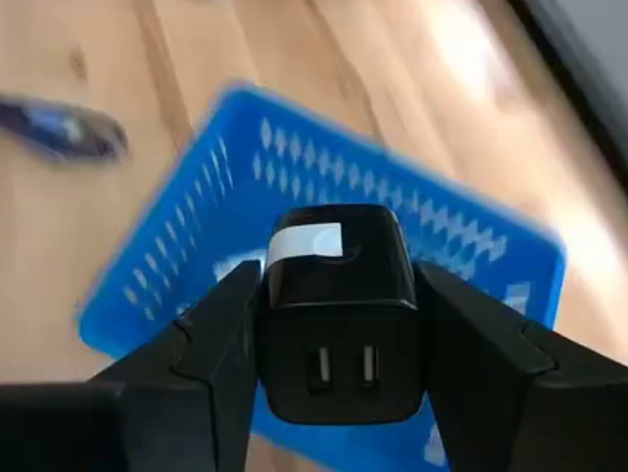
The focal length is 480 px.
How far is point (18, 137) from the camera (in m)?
0.229
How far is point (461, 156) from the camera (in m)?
0.269
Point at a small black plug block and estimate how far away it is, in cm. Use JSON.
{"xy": [337, 317], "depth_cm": 8.6}
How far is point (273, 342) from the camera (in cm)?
8.8
